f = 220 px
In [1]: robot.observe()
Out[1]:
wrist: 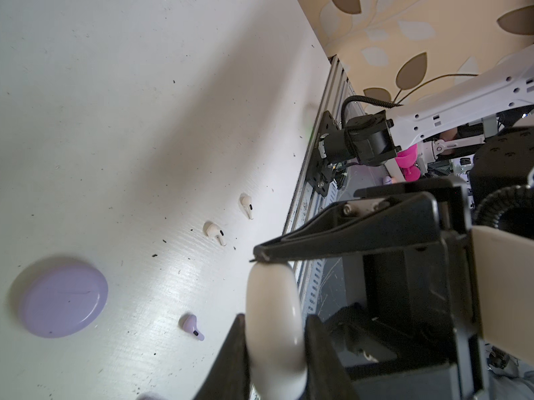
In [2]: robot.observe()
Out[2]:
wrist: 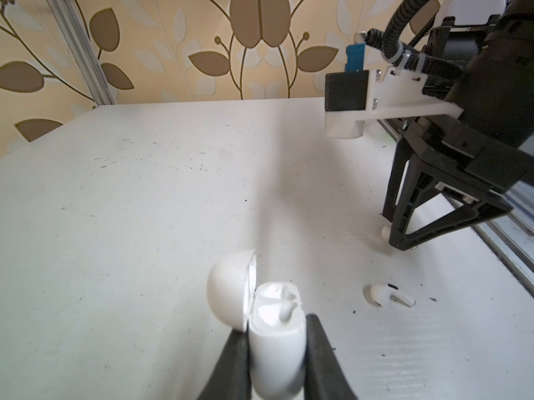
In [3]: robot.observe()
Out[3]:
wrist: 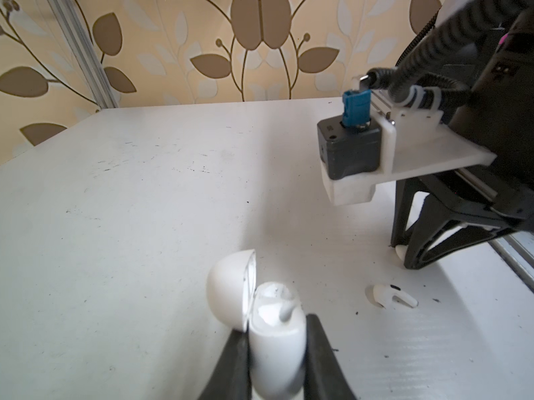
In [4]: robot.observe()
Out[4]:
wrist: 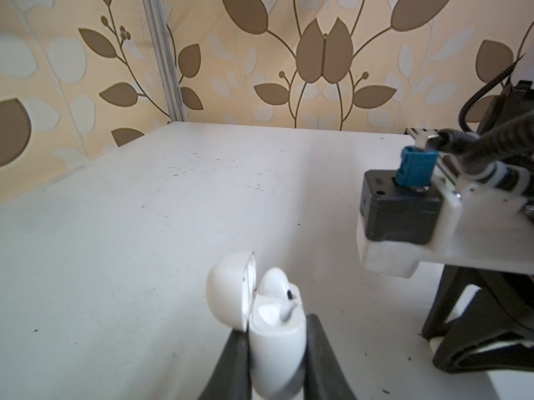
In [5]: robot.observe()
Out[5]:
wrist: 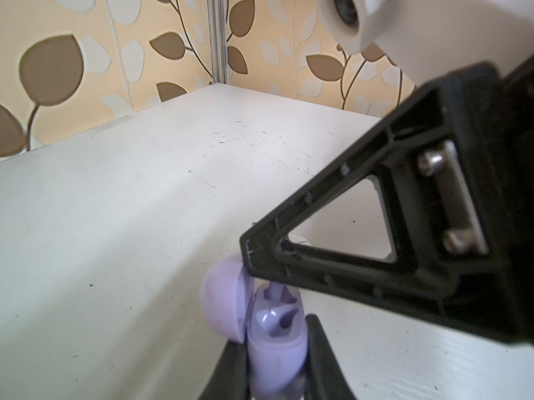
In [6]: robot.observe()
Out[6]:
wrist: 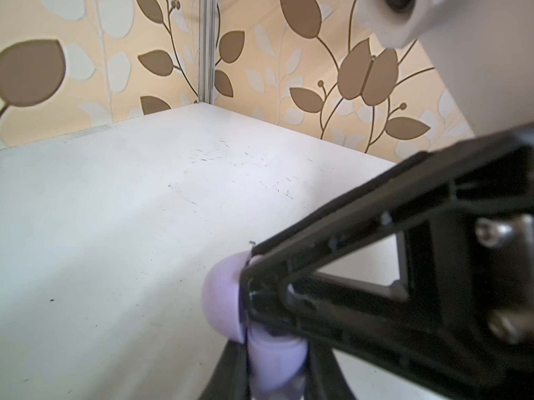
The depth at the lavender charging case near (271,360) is 6.8 cm.
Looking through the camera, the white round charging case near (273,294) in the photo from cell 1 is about 8.0 cm away.
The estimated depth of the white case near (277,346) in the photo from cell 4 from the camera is 7.2 cm.
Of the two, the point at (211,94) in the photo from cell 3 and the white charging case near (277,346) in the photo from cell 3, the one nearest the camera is the white charging case near (277,346) in the photo from cell 3.
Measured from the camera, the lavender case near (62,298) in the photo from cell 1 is 17.3 cm away.
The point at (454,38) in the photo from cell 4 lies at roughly 50.8 cm from the camera.
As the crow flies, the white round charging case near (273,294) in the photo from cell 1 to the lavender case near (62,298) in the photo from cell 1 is 18.2 cm.
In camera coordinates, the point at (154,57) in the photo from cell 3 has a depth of 63.1 cm.
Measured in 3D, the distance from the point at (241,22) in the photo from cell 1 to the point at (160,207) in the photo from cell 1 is 31.5 cm.
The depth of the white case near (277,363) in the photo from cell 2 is 7.1 cm.
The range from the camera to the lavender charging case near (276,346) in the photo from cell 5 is 6.9 cm.
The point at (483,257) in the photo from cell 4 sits 9.5 cm from the camera.
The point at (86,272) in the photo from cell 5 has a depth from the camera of 20.4 cm.
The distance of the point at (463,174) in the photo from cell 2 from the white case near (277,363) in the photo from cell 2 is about 15.5 cm.
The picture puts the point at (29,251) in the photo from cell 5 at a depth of 21.8 cm.
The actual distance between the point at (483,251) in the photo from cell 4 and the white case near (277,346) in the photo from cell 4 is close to 10.2 cm.
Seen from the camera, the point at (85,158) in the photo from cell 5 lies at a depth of 33.9 cm.
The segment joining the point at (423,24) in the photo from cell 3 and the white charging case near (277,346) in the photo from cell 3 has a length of 76.0 cm.
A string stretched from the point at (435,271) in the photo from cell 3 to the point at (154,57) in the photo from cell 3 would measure 76.4 cm.
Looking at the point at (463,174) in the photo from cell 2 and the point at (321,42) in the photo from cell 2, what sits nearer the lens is the point at (463,174) in the photo from cell 2.
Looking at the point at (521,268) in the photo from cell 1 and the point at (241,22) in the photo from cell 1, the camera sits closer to the point at (521,268) in the photo from cell 1.
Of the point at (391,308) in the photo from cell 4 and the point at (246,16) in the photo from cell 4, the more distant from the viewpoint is the point at (246,16) in the photo from cell 4.
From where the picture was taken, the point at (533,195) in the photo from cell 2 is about 24.4 cm away.
